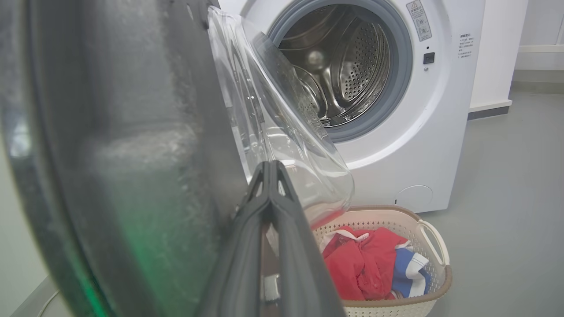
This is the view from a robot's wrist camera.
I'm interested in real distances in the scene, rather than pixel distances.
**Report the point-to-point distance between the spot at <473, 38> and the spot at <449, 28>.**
56 millimeters

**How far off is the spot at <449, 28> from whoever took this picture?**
415 millimeters

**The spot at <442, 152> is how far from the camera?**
548 millimeters

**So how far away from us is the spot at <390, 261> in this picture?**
460 millimeters

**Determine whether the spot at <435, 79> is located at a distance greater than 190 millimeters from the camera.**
yes

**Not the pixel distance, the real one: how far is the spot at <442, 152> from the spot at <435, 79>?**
193 millimeters

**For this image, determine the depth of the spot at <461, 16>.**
401 millimeters

